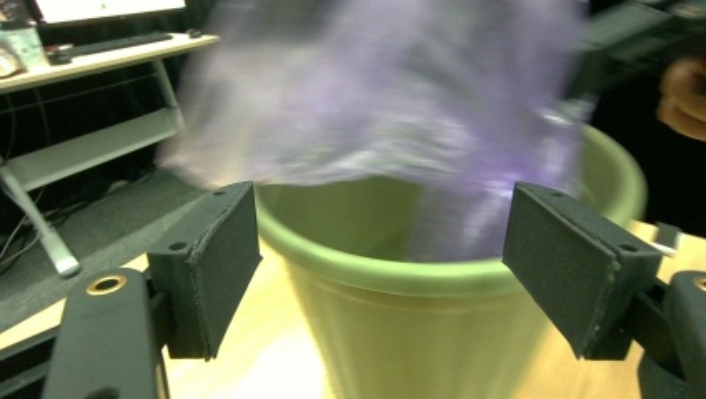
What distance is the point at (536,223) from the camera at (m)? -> It's roughly 0.09 metres from the lens.
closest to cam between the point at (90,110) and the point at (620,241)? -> Pretty sure it's the point at (620,241).
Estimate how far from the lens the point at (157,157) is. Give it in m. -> Approximately 2.13 metres.
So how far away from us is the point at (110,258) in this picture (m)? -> Close to 1.49 metres.
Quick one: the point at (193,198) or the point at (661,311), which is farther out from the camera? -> The point at (193,198) is farther.
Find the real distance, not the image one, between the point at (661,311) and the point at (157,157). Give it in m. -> Around 2.42 metres, point to point.
